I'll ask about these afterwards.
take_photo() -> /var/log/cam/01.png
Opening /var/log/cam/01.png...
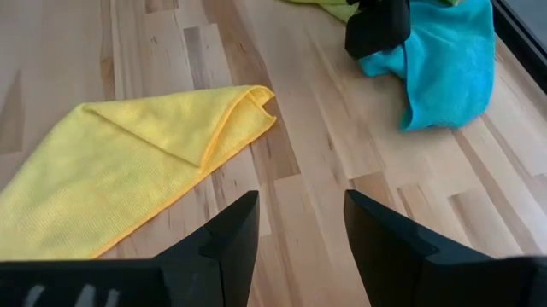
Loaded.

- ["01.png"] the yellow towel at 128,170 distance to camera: 0.273 m
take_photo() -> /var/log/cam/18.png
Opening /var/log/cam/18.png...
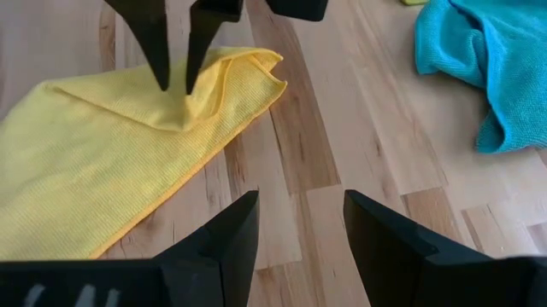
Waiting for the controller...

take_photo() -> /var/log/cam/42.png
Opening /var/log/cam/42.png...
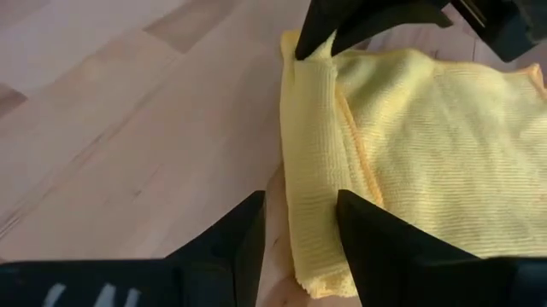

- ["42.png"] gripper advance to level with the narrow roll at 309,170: 0.022 m
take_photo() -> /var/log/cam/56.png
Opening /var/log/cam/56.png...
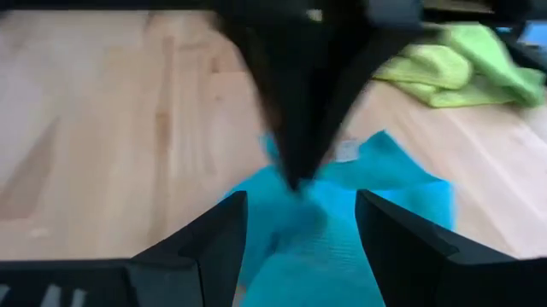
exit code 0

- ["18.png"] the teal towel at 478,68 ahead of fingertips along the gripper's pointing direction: 0.163 m
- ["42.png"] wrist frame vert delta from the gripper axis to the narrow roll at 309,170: Up: 0.003 m
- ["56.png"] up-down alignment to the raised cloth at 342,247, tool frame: Down: 0.081 m
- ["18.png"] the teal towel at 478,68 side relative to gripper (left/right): Right
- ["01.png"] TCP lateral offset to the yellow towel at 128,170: Left: 0.159 m
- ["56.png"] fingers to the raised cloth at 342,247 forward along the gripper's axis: 0.072 m
